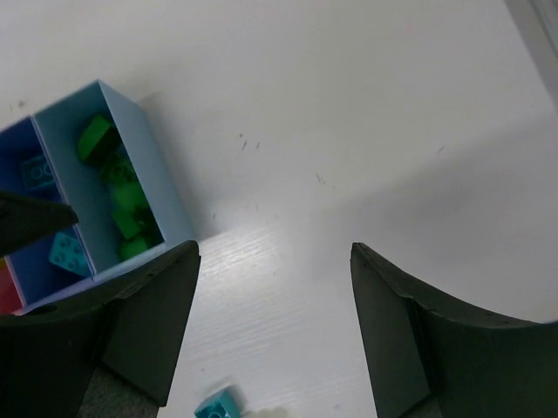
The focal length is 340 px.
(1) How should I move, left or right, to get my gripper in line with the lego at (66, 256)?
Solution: Left.
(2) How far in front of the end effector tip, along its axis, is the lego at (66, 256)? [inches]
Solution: 3.7 in.
